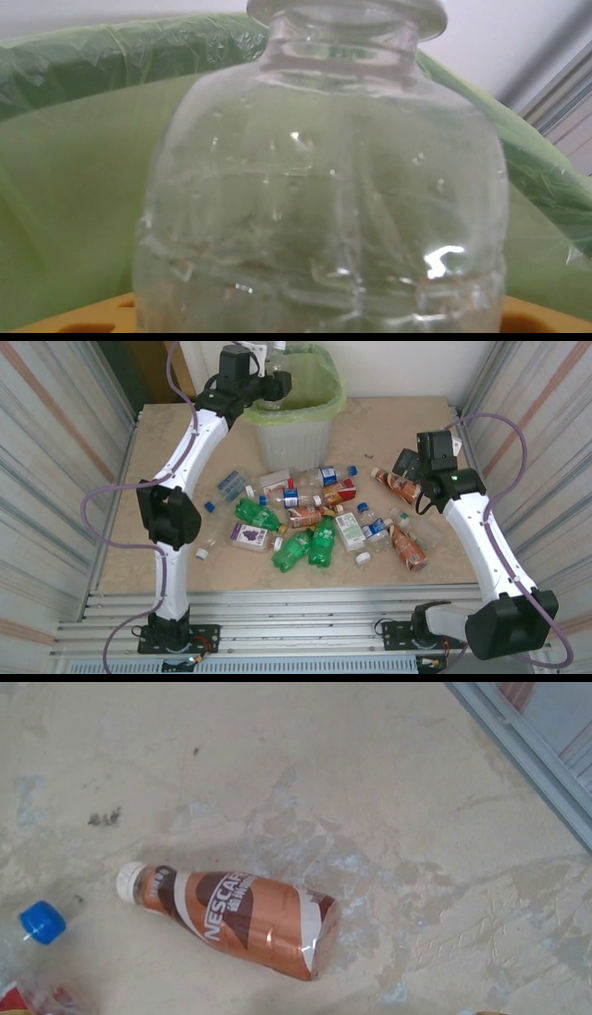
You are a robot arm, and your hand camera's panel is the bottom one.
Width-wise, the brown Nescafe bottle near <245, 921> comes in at 5.2 cm.
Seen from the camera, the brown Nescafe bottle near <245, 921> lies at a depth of 26.9 cm.
